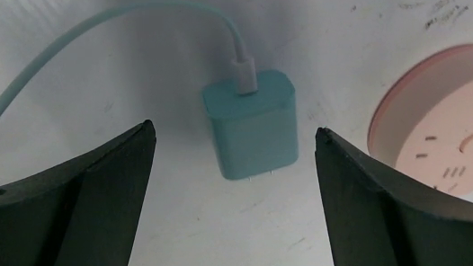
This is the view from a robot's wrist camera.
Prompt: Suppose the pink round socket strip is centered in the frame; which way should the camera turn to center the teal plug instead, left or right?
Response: left

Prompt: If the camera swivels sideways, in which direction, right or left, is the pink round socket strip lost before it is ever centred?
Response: left

